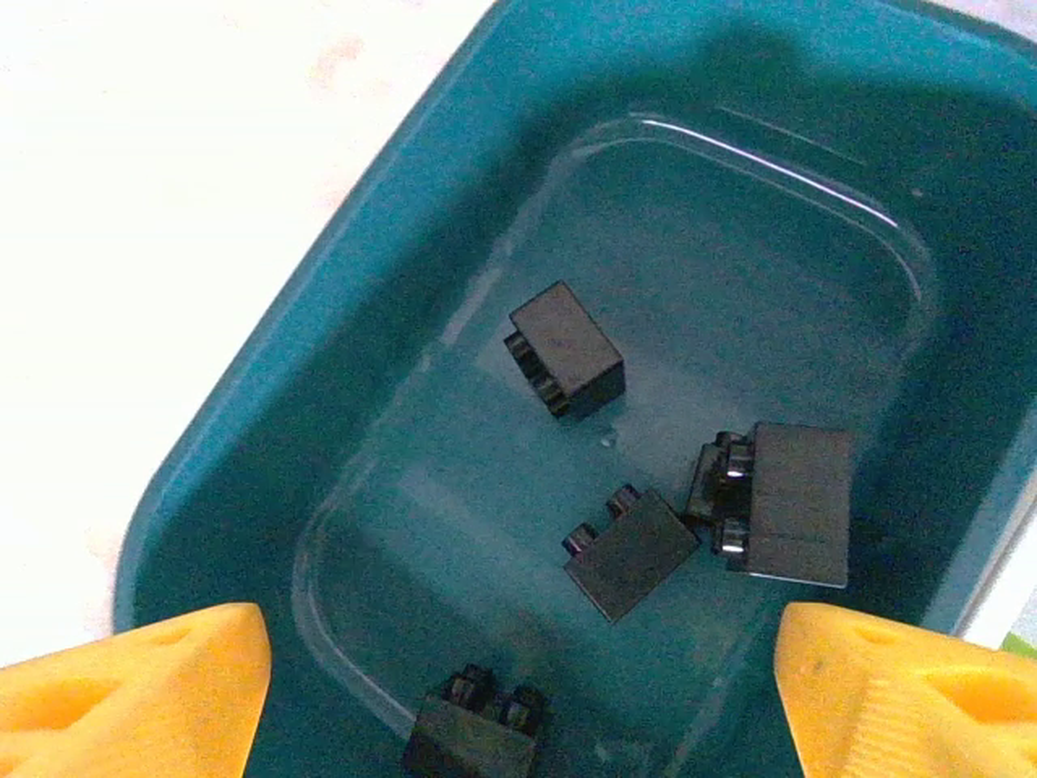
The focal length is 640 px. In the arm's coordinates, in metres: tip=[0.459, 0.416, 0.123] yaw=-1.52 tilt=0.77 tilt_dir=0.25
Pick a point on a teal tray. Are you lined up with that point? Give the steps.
Teal tray: pixel (324, 341)
Spot straight below the gripper: (585, 614)
Error right in the image ≈ -0.066 m
Error up in the image ≈ 0.073 m
Image right, in the arm's axes = (cos(yaw), sin(yaw)) = (cos(-1.52), sin(-1.52)) = (0.051, -0.999)
Image up, in the arm's axes = (-sin(yaw), cos(yaw)) = (0.999, 0.051)
Move = error right × image right + error up × image up = -0.066 × (0.051, -0.999) + 0.073 × (0.999, 0.051) = (0.070, 0.070) m
Target = tip + move = (0.459, 0.416) + (0.070, 0.070) = (0.529, 0.486) m
Length of the move = √(0.070² + 0.070²) = 0.099 m
Lined up (within 0.02 m)? 0.099 ≥ 0.02, so no
